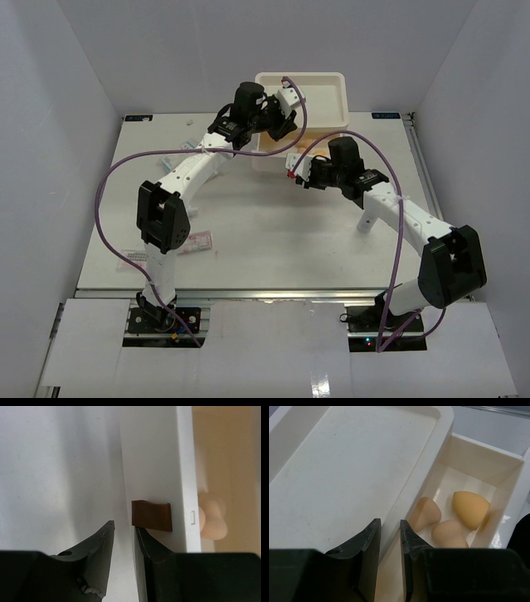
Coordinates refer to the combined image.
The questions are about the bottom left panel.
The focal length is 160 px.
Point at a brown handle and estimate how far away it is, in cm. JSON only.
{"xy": [152, 515], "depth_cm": 11.7}
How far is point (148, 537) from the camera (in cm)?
10.0
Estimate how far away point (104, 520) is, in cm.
31.1
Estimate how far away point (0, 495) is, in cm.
22.8
